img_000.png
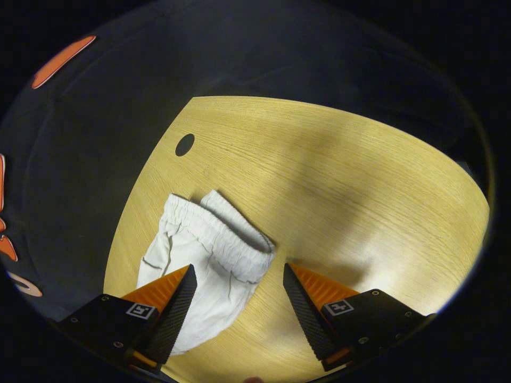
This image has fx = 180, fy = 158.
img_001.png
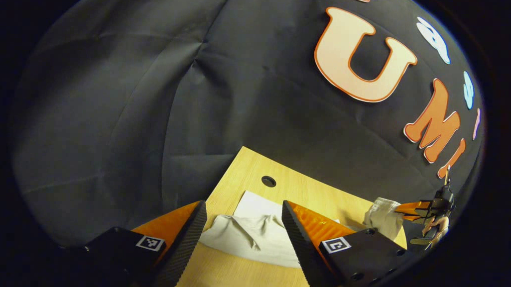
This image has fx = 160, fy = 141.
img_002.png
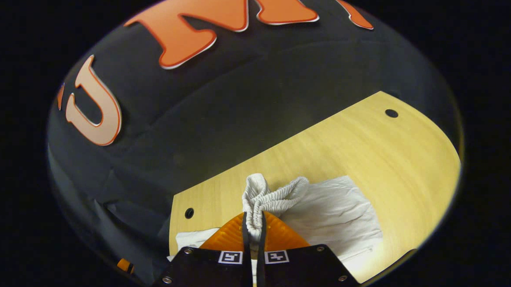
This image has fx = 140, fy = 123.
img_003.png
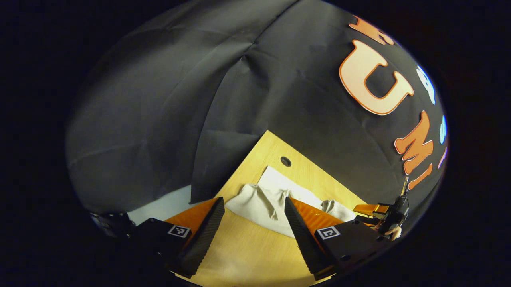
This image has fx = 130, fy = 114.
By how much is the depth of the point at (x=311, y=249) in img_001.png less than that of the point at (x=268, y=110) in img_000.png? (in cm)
17.7 cm
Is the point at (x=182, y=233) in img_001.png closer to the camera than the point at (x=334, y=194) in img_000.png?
yes
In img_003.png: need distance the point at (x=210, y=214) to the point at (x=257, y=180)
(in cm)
27.2 cm
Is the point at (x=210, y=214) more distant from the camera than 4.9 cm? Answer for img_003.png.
yes
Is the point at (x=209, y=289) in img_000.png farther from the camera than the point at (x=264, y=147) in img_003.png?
no
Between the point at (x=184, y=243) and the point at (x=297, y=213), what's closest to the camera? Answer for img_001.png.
the point at (x=184, y=243)
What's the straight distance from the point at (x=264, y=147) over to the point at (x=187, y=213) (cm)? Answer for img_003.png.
43.8 cm
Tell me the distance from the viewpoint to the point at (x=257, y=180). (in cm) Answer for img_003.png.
36.0 cm
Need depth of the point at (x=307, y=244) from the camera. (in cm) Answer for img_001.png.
7.4 cm
